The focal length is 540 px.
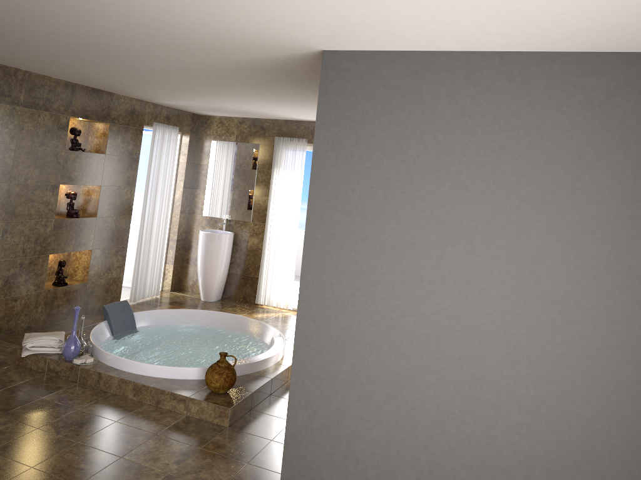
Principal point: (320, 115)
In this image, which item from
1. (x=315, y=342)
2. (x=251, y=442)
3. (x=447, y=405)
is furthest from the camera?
(x=251, y=442)

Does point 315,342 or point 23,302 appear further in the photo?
point 23,302

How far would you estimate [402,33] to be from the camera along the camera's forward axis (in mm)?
2668

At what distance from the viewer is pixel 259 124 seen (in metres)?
7.56

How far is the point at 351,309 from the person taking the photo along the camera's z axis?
2.90 m

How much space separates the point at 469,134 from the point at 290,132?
4.71m

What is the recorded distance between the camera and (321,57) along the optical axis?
3365 mm

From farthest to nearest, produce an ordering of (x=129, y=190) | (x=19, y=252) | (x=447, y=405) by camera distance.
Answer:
(x=129, y=190), (x=19, y=252), (x=447, y=405)

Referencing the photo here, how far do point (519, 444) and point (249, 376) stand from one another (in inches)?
94.9

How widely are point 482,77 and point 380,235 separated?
1.00m

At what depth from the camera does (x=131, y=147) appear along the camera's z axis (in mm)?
6581

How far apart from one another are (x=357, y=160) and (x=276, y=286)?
181 inches

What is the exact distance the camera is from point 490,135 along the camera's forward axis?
2776 mm

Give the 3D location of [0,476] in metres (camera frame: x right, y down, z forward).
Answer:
(-1.72, 1.94, 2.91)

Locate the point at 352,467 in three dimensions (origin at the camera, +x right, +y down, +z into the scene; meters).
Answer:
(0.16, 1.81, 2.78)

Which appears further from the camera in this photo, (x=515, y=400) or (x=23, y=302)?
(x=23, y=302)

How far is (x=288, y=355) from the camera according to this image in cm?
493

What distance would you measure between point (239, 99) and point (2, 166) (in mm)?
2290

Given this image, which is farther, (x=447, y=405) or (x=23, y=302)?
(x=23, y=302)

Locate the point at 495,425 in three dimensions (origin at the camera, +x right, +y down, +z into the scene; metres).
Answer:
(0.83, 1.48, 2.58)

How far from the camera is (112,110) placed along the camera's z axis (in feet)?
20.5

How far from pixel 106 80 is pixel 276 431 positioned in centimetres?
350

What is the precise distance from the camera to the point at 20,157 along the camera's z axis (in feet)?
16.9
